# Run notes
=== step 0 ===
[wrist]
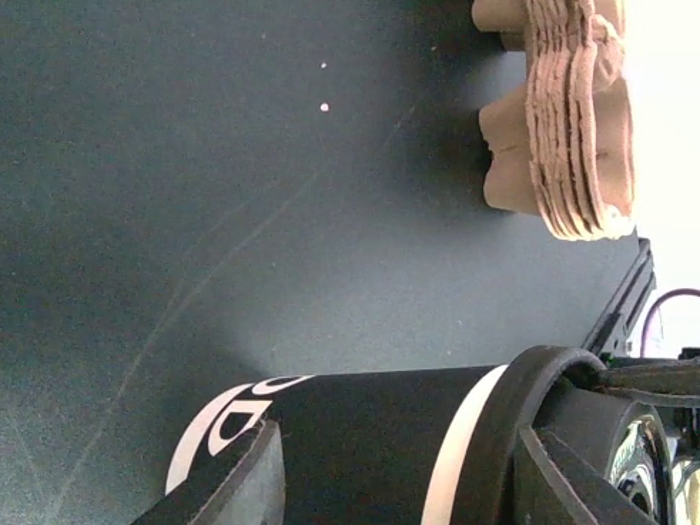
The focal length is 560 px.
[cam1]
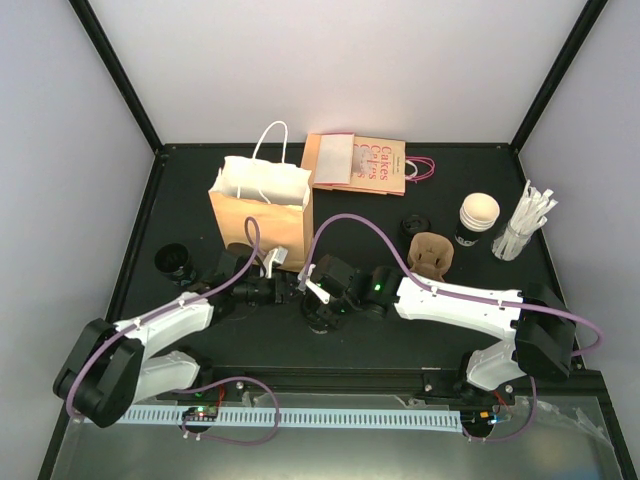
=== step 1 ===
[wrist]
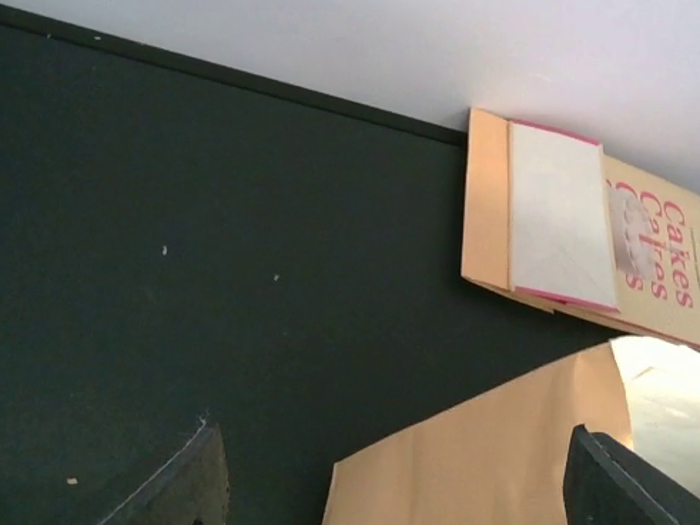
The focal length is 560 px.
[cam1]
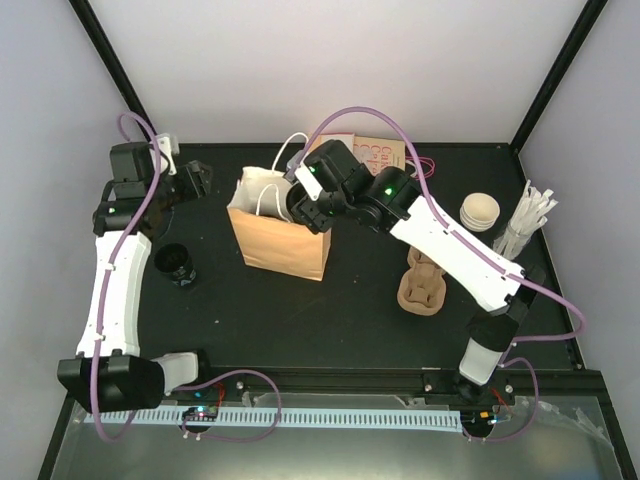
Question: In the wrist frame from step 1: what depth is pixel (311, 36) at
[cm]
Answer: 52.1 centimeters

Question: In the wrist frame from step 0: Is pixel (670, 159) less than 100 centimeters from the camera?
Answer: Yes

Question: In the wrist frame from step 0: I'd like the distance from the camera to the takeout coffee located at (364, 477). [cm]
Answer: 11.2 centimeters

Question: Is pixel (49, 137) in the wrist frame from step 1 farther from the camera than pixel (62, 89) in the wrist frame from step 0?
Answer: Yes

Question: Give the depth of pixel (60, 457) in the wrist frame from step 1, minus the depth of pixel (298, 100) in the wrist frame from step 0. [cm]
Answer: 13.7 centimeters

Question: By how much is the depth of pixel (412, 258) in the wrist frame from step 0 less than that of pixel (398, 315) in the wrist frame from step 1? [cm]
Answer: 19.9 centimeters

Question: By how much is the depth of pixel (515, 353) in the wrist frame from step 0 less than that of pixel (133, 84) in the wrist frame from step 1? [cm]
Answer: 15.0 centimeters

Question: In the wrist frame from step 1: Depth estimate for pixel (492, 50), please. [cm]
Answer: 51.9 centimeters

